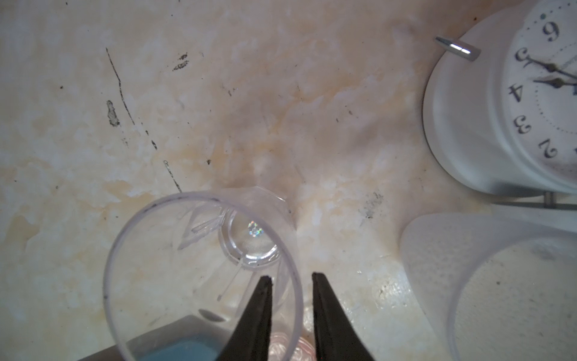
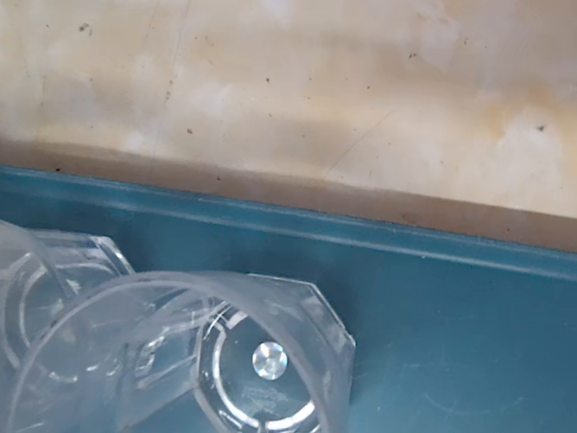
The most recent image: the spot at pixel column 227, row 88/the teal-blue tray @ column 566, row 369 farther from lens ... The spot at pixel column 227, row 88.
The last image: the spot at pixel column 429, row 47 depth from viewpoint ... 0.215 metres.
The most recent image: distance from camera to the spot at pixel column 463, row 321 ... 0.210 metres.
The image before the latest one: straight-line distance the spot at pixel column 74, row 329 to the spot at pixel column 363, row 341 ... 0.271 metres.
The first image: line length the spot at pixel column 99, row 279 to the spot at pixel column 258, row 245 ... 0.158 metres.
